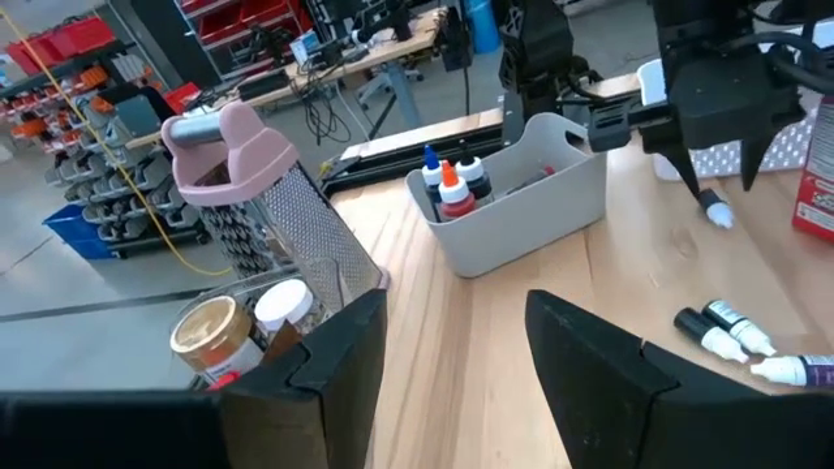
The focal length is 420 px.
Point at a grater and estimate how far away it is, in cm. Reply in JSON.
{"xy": [276, 227], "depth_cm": 37.2}
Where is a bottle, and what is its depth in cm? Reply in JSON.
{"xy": [719, 312], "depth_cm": 29.6}
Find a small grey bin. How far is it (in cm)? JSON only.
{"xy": [557, 206], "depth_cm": 41.3}
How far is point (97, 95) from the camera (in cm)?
228.5
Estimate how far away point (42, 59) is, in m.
2.203
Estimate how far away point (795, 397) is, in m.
0.039
